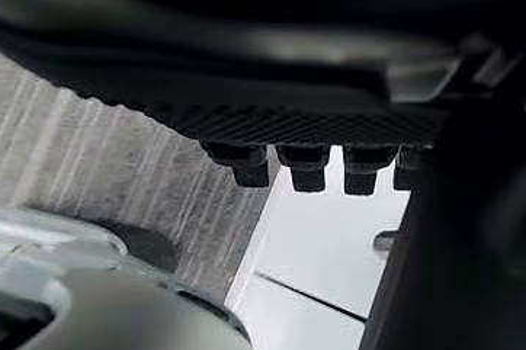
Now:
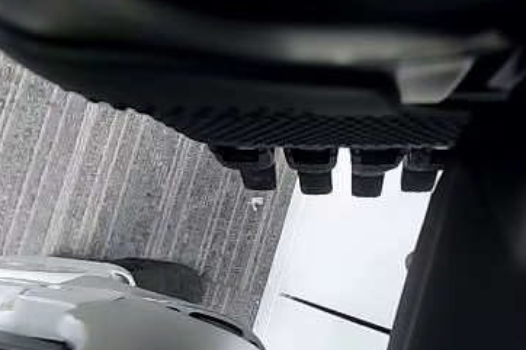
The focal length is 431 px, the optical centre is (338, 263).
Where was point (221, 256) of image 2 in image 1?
[198, 228]
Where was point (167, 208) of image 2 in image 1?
[148, 172]
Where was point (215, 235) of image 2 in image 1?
[194, 207]
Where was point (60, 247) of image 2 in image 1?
[31, 199]
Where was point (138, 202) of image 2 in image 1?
[118, 161]
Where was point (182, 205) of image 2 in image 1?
[163, 171]
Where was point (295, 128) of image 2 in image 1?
on the gripper
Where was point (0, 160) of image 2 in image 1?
out of view
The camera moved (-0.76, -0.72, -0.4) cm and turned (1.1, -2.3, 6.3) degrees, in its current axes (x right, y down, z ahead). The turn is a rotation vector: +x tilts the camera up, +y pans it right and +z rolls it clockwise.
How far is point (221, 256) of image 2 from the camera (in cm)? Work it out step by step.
Same point in image 1: (198, 228)
Lens distortion: small
Corrected for the turn = (198, 228) rotated by (-1.1, 2.3, -6.3) degrees = (215, 251)
Parallax in x = 215 − 221 = -6 px, too small to triangulate
Depth by eye ≈ 60.9 cm
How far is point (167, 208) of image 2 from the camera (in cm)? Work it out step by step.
Same point in image 1: (148, 172)
Lens distortion: small
Corrected for the turn = (148, 172) rotated by (-1.1, 2.3, -6.3) degrees = (161, 202)
Parallax in x = 161 − 167 = -6 px, too small to triangulate
Depth by eye ≈ 58.5 cm
